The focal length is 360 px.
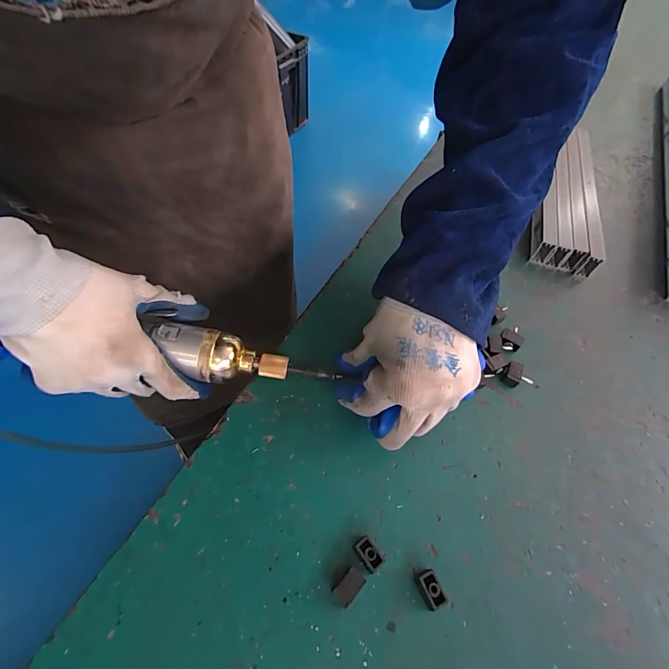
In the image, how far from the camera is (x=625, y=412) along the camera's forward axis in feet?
0.99

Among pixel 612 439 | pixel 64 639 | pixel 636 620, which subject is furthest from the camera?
pixel 612 439

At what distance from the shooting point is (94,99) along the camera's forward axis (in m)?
0.24

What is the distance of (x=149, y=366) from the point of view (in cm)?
24.6

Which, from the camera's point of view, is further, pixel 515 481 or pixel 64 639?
pixel 515 481

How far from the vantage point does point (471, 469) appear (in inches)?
10.50

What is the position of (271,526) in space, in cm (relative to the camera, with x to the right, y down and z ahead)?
(-4.1, 12.6, 23.8)

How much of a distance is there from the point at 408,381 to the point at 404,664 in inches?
6.21

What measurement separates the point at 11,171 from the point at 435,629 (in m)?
0.49

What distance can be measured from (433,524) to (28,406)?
1302 millimetres

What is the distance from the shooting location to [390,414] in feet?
0.77

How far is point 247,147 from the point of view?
1.236ft

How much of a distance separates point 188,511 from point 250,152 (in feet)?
1.12

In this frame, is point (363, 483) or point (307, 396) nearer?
point (363, 483)

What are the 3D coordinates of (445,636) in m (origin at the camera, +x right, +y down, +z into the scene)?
(0.064, 0.176, 0.211)

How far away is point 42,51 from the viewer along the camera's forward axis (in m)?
0.17

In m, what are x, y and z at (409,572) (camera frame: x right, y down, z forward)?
(0.047, 0.150, 0.229)

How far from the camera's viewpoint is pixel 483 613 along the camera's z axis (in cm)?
22.0

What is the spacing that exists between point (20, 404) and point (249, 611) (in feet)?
4.09

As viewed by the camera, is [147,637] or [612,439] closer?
[147,637]

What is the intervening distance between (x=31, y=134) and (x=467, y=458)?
0.43 meters

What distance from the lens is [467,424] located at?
0.926 ft

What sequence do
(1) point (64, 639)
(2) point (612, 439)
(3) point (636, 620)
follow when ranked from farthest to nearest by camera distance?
1. (2) point (612, 439)
2. (3) point (636, 620)
3. (1) point (64, 639)
